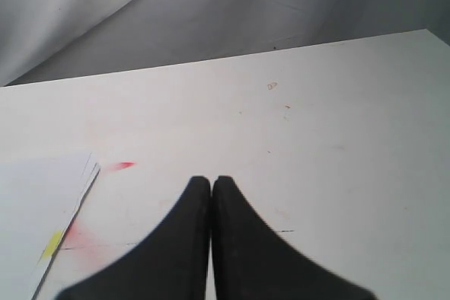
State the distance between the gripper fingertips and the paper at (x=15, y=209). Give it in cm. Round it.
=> The gap is 37 centimetres.
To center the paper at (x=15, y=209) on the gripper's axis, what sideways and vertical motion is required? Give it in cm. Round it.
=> Go 21 centimetres to the left and 17 centimetres down.
